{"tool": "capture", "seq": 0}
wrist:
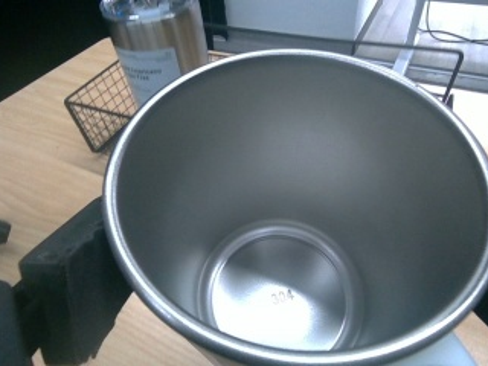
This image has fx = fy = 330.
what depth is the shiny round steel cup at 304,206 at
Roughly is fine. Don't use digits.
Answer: Twelve centimetres.
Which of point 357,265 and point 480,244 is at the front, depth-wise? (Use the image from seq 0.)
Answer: Point 480,244.
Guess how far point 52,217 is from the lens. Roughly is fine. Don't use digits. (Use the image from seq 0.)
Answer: Thirty-six centimetres.
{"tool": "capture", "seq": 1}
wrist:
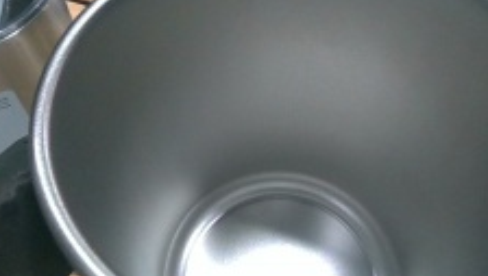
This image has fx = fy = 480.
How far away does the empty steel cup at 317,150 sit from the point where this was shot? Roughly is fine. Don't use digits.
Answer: Twelve centimetres.
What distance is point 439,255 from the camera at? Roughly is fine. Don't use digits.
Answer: Ten centimetres.
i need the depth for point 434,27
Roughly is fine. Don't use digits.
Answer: Nine centimetres.
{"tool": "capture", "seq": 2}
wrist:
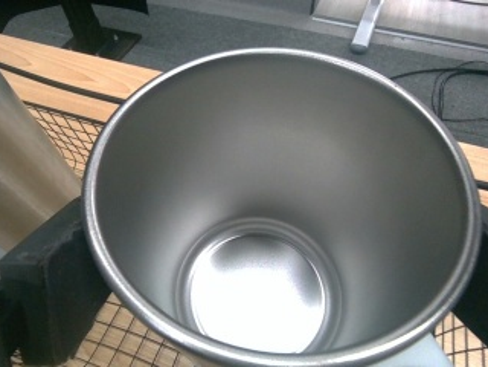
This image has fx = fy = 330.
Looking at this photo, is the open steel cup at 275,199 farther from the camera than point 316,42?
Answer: Nope.
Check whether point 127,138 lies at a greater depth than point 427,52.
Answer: Nope.
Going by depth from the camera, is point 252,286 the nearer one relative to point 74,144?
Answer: Yep.
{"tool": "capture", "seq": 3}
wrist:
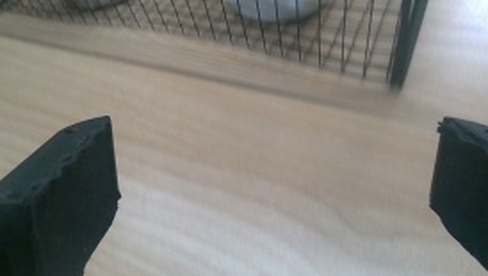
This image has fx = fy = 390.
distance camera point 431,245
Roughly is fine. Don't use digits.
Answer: Sixteen centimetres.
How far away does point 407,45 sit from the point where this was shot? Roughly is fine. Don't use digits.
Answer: Twenty centimetres.
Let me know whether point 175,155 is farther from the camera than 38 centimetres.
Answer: Nope.
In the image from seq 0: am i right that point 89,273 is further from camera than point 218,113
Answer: Nope.
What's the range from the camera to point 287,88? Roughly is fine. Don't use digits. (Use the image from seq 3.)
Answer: Twenty-three centimetres.
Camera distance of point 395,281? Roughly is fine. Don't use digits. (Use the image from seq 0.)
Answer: Nine centimetres.
